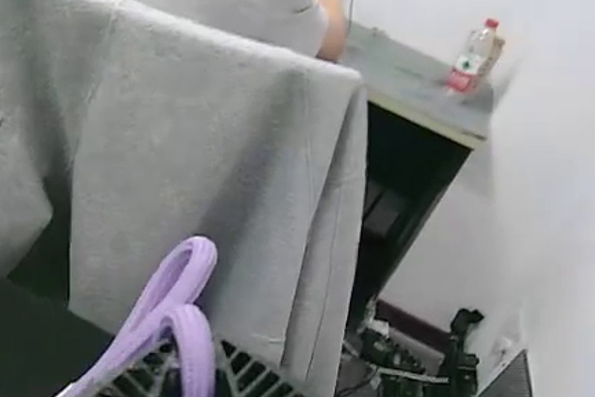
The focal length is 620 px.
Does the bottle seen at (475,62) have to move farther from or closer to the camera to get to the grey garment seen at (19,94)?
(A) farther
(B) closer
(B)

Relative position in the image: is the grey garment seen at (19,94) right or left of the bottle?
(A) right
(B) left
(B)

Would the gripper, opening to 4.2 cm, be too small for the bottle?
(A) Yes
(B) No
(A)

